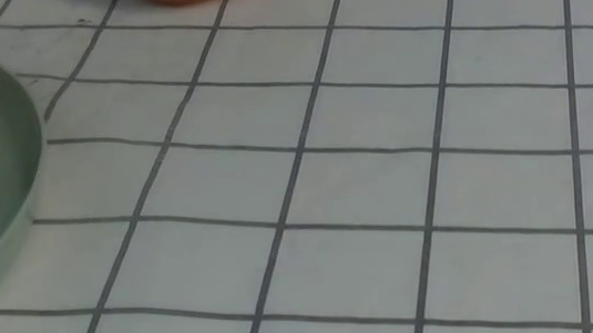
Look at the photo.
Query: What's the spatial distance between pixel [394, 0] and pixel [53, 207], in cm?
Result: 16.7 centimeters.
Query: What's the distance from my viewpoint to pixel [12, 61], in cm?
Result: 41.5 centimeters.
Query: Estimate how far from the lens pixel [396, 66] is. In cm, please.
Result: 38.4 centimeters.
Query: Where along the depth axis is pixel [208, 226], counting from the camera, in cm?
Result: 32.5 centimeters.
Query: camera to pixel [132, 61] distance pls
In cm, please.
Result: 40.8 centimeters.
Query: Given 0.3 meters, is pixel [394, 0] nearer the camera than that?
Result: No.
